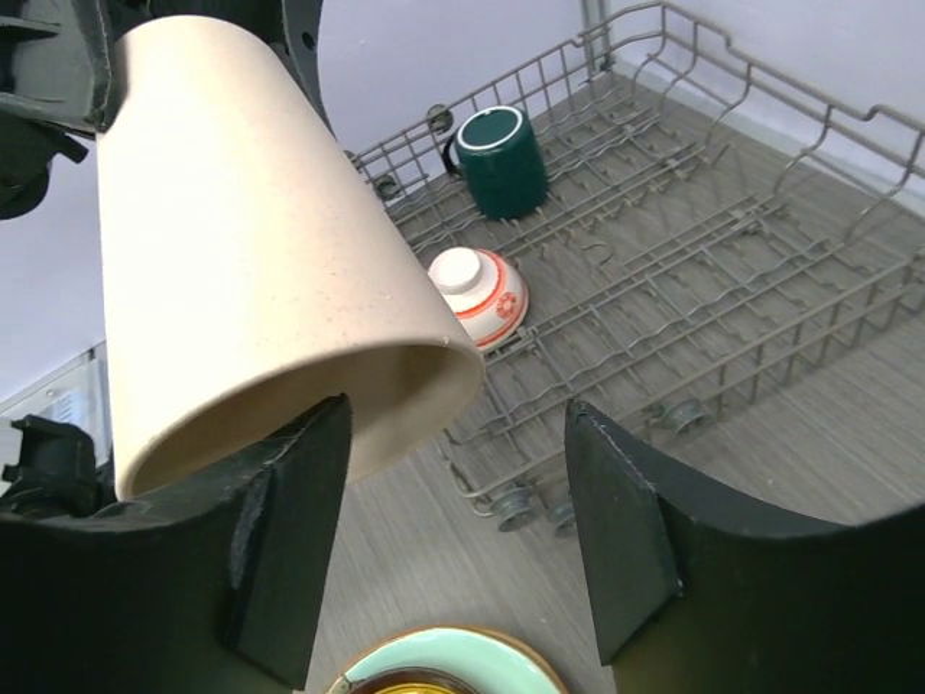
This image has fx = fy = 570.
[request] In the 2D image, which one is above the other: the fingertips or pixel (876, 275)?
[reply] Pixel (876, 275)
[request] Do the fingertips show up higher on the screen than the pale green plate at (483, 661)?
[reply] Yes
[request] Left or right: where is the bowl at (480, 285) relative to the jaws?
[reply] Right
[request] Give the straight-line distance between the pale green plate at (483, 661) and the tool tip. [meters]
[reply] 0.27 m
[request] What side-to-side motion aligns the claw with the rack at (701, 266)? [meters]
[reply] 0.22 m right
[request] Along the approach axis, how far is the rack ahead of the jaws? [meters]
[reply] 0.30 m
